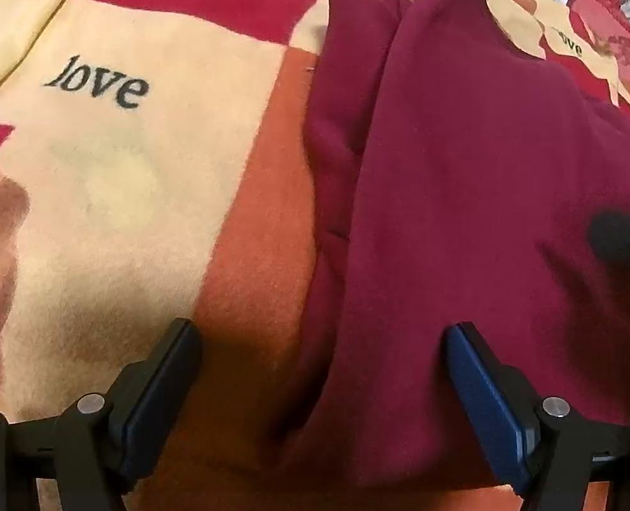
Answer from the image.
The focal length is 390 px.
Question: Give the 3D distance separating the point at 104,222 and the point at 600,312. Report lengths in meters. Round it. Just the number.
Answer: 0.19

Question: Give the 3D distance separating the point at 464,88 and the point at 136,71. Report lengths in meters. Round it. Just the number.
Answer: 0.15

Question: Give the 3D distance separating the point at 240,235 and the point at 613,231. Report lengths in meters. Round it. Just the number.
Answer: 0.13

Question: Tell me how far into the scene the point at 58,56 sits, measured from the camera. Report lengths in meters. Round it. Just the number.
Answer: 0.14

